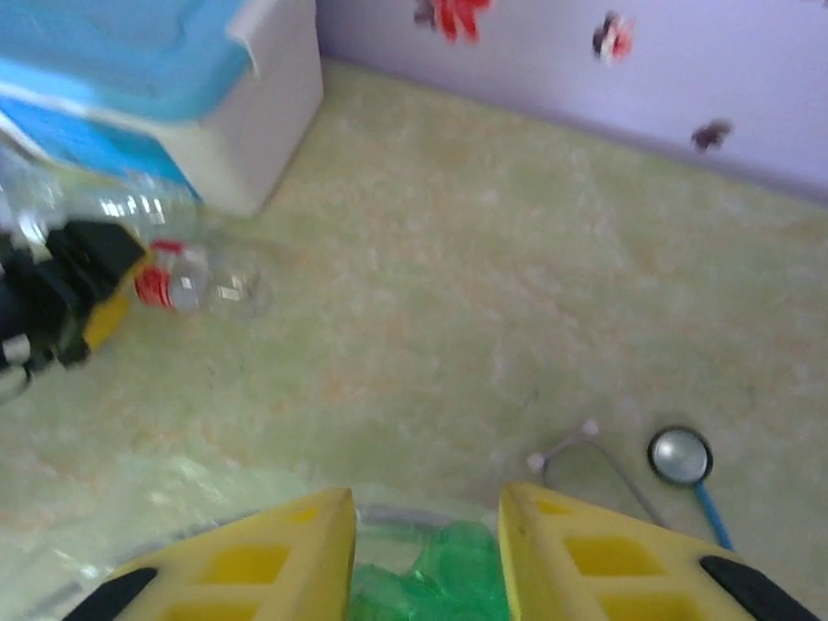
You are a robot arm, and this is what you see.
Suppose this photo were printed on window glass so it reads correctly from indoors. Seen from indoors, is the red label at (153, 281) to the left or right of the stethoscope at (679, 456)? Left
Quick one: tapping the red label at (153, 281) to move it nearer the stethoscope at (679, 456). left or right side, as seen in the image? Left
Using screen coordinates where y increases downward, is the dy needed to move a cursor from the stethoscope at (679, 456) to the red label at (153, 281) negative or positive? Negative
